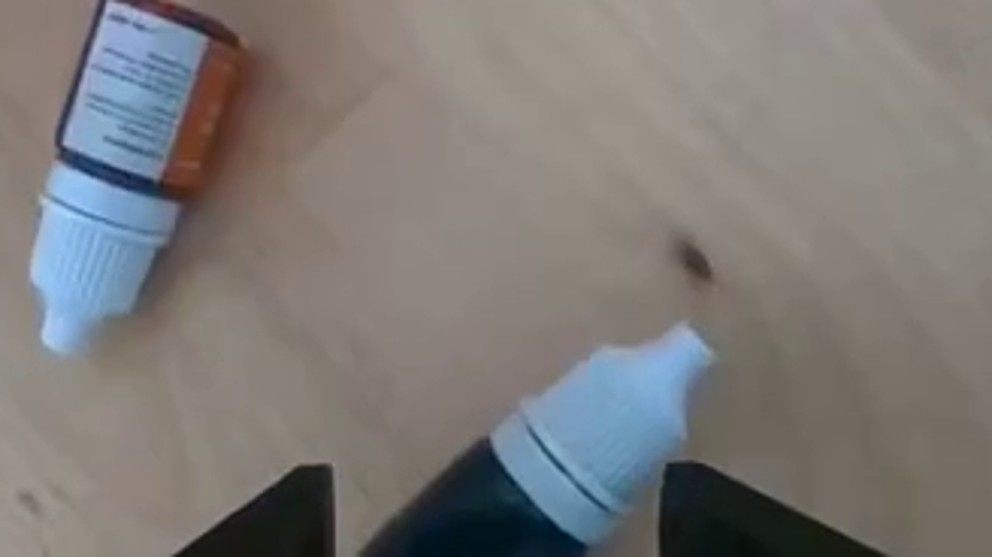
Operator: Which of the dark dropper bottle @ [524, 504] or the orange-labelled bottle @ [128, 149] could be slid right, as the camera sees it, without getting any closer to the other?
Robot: The dark dropper bottle
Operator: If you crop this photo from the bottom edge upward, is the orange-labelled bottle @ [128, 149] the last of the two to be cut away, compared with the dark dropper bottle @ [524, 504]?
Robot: Yes
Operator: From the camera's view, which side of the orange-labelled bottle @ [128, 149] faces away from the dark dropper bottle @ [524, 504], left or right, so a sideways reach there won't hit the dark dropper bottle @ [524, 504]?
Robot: Left
